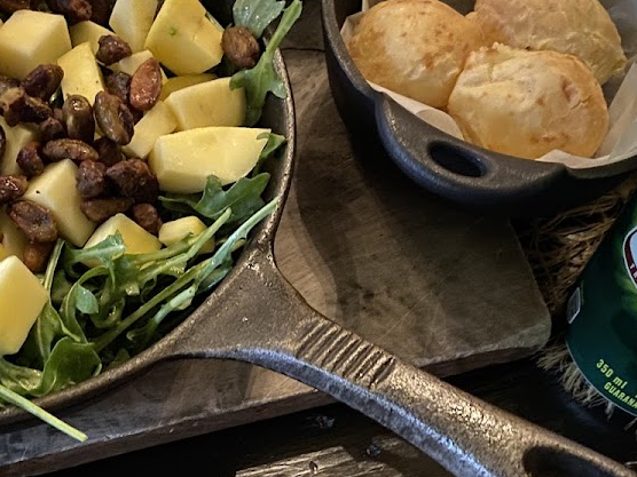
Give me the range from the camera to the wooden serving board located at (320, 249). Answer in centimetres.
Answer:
47.9cm.
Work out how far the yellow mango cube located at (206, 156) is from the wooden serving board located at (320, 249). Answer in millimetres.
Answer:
65mm.
